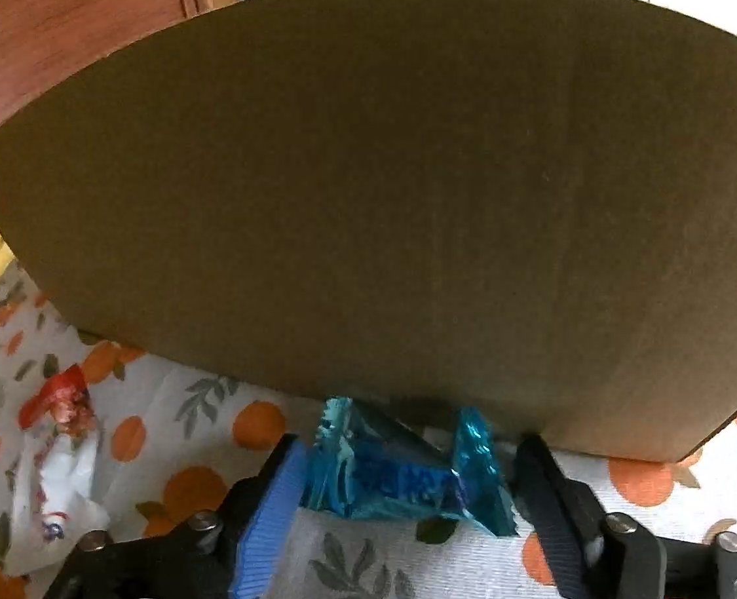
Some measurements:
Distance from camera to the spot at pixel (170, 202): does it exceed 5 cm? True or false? true
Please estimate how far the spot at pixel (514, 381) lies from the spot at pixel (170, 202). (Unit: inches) 3.5 in
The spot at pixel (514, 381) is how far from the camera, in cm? 9.0 cm
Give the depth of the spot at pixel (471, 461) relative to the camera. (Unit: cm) 9.5 cm
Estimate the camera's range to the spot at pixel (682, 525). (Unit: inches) 3.3 in
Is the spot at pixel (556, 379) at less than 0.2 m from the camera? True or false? true
